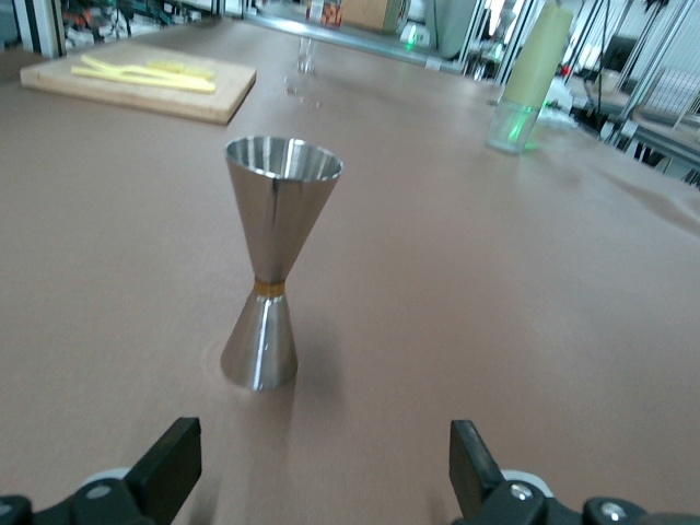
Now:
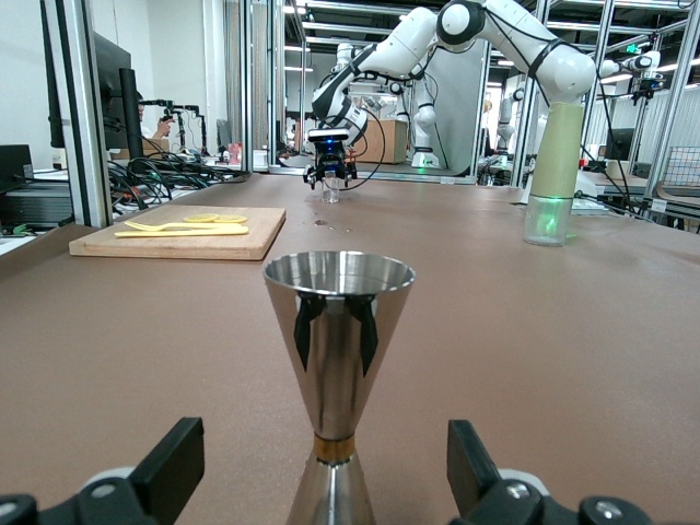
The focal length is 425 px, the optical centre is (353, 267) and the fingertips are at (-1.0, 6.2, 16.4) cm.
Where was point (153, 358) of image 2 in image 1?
[119, 205]
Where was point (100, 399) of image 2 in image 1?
[71, 235]
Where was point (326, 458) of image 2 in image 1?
[262, 296]
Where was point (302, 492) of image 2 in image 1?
[242, 318]
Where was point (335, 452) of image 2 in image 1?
[270, 292]
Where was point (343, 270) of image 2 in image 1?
[290, 156]
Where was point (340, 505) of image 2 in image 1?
[269, 328]
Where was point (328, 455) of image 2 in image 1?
[264, 294]
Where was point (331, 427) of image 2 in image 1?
[267, 271]
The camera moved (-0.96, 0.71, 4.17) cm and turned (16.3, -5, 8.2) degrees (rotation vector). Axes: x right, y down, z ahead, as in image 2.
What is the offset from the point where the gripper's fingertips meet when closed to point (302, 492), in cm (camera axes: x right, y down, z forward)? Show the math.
Match in image 1: (242, 318)
Lens distortion: small
Without the rotation = (242, 318) rotated by (-16.3, 5, -8.2) degrees = (291, 460)
Shift in y = 460 - 492 = -32 px
Pixels from centre = 460 - 267 = 193 px
Depth = (focal length · move down - pixels from centre · move ahead) / shift = (425 · 0.71 - 193 · 4.17) / (-32) = (301.75 - 804.81) / (-32) = -503.06 / (-32) = 15.7 cm
Right of the camera = (x - centre x) · depth / focal length = (302 - 353) · 15.7 / 425 = -1.9 cm
Down from the camera = (y - centre y) · depth / focal length = (492 - 267) · 15.7 / 425 = 8.3 cm
Offset = (right, down, depth) - fingertips = (-1.9, 8.3, 15.7) - (-1.0, 6.2, 16.4) = (-0.9, 2.1, -0.7) cm
Between the fingers? no
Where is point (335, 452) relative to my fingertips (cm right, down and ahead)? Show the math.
Match in image 1: (270, 292)
Lens distortion: small
Without the rotation = (270, 292) rotated by (-16.3, 5, -8.2) degrees = (318, 427)
Shift in y = 427 - 452 = -25 px
Pixels from centre = 427 - 267 = 160 px
Depth = (focal length · move down - pixels from centre · move ahead) / shift = (425 · 0.71 - 160 · 4.17) / (-25) = (301.75 - 667.2) / (-25) = -365.45 / (-25) = 14.6 cm
Right of the camera = (x - centre x) · depth / focal length = (335 - 353) · 14.6 / 425 = -0.6 cm
Down from the camera = (y - centre y) · depth / focal length = (452 - 267) · 14.6 / 425 = 6.4 cm
Offset = (right, down, depth) - fingertips = (-0.6, 6.4, 14.6) - (-1.0, 6.2, 16.4) = (0.4, 0.2, -1.8) cm
Between the fingers? yes
